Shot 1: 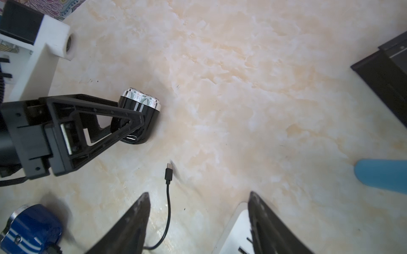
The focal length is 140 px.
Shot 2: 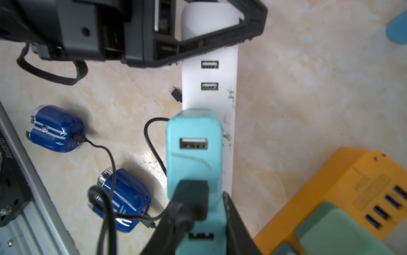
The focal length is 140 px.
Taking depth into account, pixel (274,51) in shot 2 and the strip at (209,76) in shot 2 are 12.3 cm apart.
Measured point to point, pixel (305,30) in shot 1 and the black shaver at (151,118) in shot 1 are 26.5 cm apart.
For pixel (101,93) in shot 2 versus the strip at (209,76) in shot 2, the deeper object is pixel (101,93) in shot 2.
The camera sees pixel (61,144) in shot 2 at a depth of 19.1 cm.
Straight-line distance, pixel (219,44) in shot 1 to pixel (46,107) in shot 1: 23.1 cm.
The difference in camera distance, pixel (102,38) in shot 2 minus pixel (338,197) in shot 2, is -7.0 cm.
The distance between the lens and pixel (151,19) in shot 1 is 27.4 cm.
